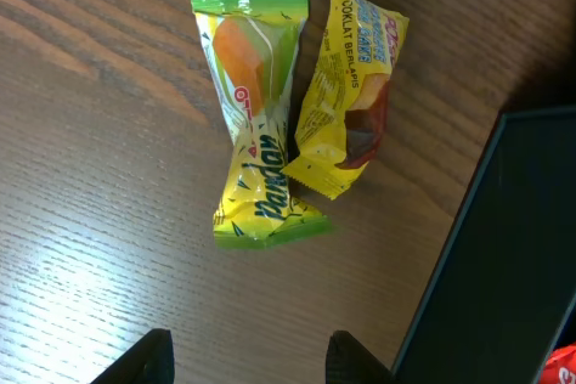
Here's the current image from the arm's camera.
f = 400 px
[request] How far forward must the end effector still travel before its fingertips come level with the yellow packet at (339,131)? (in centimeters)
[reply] ~10.8 centimeters.
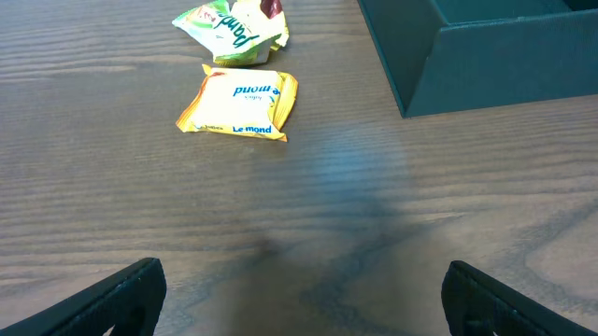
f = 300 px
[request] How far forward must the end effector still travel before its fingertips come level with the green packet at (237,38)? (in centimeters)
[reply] ~18.6 centimeters.
